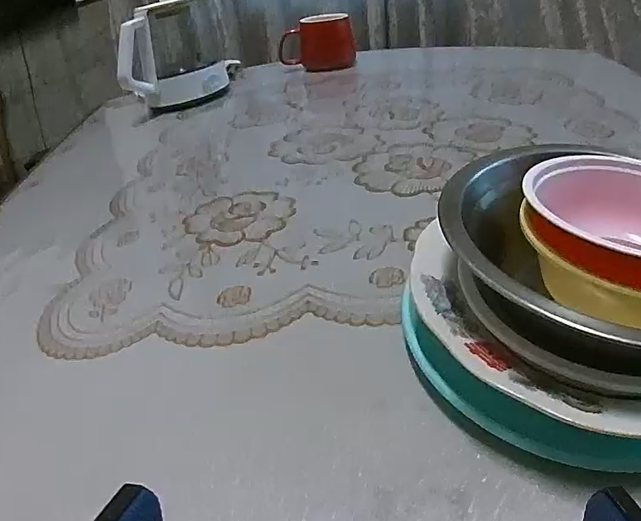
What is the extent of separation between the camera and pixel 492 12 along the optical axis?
1.702m

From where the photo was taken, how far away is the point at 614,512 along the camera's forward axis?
83mm

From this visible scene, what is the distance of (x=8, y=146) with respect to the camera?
200.6 centimetres

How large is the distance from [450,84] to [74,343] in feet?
1.873

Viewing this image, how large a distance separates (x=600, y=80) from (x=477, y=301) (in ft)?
2.157

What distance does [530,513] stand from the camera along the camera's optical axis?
0.551ft

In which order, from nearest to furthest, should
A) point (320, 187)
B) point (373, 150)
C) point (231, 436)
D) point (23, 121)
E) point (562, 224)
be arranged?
point (562, 224)
point (231, 436)
point (320, 187)
point (373, 150)
point (23, 121)

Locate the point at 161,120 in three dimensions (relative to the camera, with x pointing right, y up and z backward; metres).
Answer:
(-0.230, 0.206, -0.693)

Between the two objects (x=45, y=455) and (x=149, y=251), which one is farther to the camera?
(x=149, y=251)

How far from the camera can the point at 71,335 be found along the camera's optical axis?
11.99 inches

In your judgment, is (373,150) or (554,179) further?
(373,150)

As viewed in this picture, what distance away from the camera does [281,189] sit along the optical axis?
1.414 ft

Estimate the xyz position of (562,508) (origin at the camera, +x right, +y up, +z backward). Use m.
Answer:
(0.095, -0.096, -0.166)

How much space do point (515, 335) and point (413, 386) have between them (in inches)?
2.31

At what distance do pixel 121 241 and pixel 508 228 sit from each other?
0.300 metres

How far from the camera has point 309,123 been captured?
57.2 centimetres

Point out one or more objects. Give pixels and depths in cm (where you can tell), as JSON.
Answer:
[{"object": "lace mat", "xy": [252, 232]}, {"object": "white kettle", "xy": [169, 54], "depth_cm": 69.1}, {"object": "red mug", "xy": [322, 41], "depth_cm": 76.3}]

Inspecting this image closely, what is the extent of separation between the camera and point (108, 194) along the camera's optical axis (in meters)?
0.496
